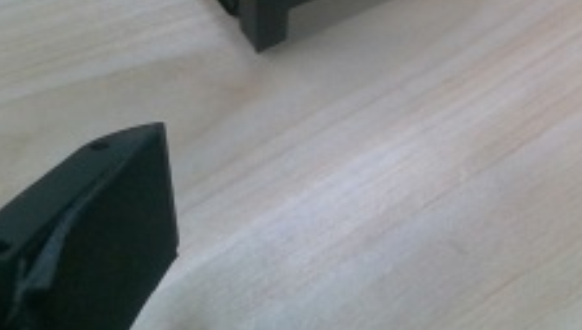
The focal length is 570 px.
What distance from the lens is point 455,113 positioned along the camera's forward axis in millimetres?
151

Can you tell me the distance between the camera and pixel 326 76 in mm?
155

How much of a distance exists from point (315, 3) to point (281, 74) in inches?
1.12

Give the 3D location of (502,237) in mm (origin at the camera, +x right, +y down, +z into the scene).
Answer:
(52, 18, 135)

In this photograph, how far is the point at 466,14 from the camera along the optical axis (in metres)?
0.168

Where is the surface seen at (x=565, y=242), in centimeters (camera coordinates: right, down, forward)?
(6.8, 2.0, 13.5)

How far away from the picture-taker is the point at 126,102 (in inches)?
5.84

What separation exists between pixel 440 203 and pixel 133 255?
0.079m

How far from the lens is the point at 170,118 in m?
0.147

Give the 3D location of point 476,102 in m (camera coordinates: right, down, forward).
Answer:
(0.052, -0.017, 0.153)

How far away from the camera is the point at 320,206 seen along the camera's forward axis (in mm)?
138

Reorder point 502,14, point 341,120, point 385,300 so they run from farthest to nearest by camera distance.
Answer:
point 502,14, point 341,120, point 385,300

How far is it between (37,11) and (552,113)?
145 mm

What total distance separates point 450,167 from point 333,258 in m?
0.039

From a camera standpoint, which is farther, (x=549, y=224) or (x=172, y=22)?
(x=172, y=22)

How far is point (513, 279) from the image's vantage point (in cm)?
13.0

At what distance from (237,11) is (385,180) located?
64 millimetres

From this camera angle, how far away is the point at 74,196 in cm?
7.5

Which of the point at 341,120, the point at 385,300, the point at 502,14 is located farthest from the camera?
the point at 502,14

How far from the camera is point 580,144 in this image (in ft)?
0.484

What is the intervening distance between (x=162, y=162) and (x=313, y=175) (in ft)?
0.172

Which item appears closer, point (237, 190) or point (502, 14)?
point (237, 190)
